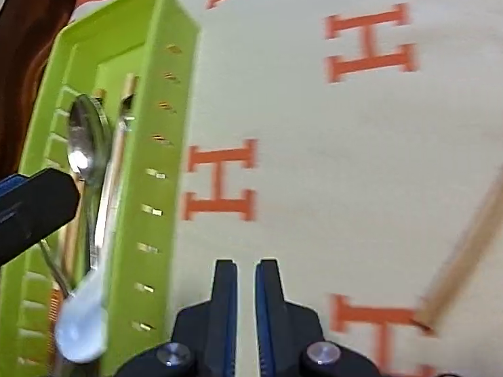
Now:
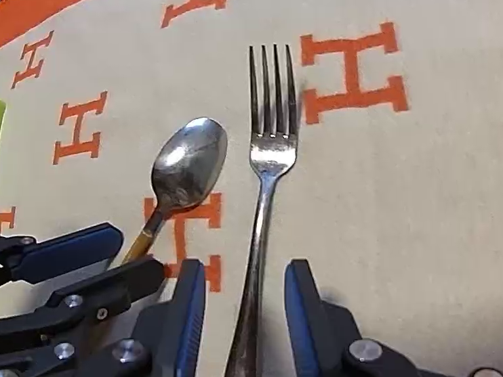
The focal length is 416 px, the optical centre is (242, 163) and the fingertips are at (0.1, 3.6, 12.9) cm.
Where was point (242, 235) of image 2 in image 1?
out of view
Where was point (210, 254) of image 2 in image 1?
out of view
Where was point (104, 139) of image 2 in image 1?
[422, 51]
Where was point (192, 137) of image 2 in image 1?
out of view
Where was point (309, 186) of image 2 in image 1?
out of view
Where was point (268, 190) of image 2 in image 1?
out of view
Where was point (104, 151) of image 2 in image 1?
[426, 64]
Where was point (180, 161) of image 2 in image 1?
out of view
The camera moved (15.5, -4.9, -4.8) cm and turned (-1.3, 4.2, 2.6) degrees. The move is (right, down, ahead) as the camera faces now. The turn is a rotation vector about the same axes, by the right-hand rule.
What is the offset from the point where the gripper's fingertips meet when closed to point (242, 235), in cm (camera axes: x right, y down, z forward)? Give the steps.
In image 1: out of view, so can't triangulate
Estimated depth ~ 17.8 cm
Right of the camera = (x - centre x) * depth / focal length = (242 - 242) * 17.8 / 416 = 0.0 cm
Down from the camera = (y - centre y) * depth / focal length = (235 - 163) * 17.8 / 416 = 3.1 cm
From the fingertips = (right, down, depth) - fingertips = (0.0, 3.1, 17.8) - (0.1, 3.6, 12.9) = (-0.1, -0.5, 4.9) cm
Between the fingers? no
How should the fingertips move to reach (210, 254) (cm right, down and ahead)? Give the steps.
In image 1: out of view, so can't triangulate
Estimated depth ~ 18.2 cm
Right of the camera = (x - centre x) * depth / focal length = (210 - 242) * 18.2 / 416 = -1.4 cm
Down from the camera = (y - centre y) * depth / focal length = (254 - 163) * 18.2 / 416 = 4.0 cm
From the fingertips = (right, down, depth) - fingertips = (-1.4, 4.0, 18.2) - (0.1, 3.6, 12.9) = (-1.5, 0.4, 5.3) cm
Between the fingers? no
